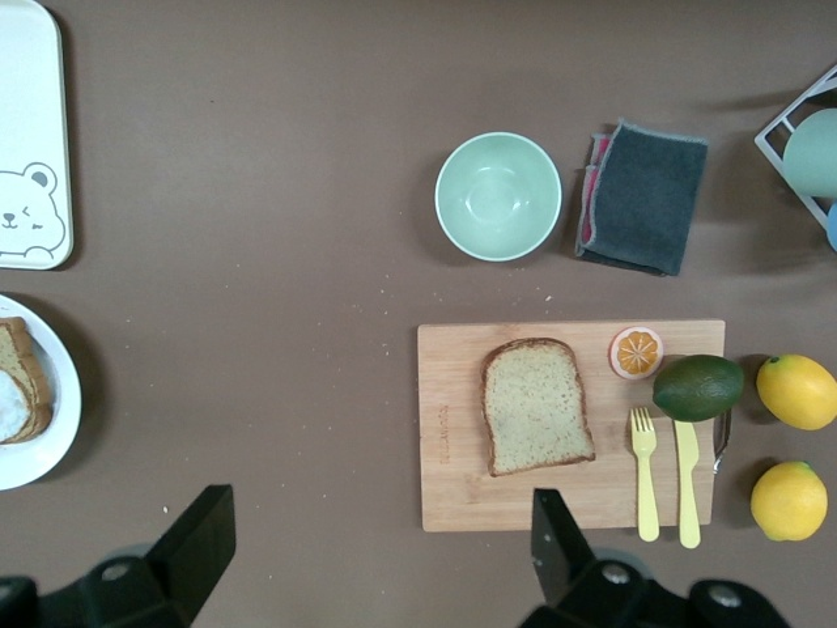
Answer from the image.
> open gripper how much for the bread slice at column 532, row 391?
Approximately 10.8 cm.
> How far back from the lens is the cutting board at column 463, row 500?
The cutting board at column 463, row 500 sits about 57.1 cm away.
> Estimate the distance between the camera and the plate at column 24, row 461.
The depth is 56.3 cm.
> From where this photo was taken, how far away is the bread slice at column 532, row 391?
Somewhere near 52.5 cm.
